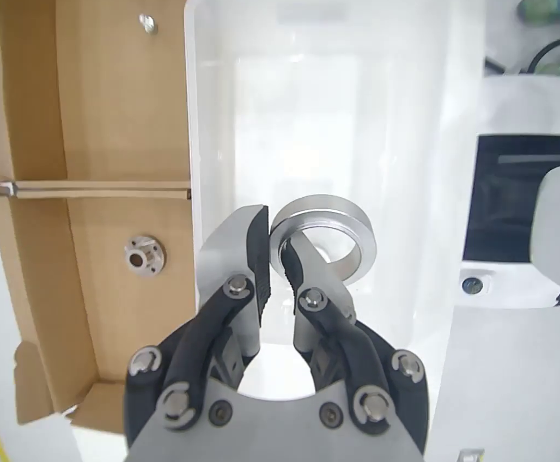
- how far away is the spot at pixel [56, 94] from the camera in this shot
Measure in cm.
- The range from the camera to the spot at pixel [56, 94] is 30.2 cm.
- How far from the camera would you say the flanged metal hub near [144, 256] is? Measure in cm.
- From the viewpoint of this photo, the flanged metal hub near [144, 256] is 31.7 cm away.
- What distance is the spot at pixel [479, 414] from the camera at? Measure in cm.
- The spot at pixel [479, 414] sits 103.4 cm from the camera.
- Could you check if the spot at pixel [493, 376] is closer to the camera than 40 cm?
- No
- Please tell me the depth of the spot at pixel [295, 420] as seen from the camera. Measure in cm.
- The range from the camera to the spot at pixel [295, 420] is 5.8 cm.
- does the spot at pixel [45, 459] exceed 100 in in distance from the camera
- No
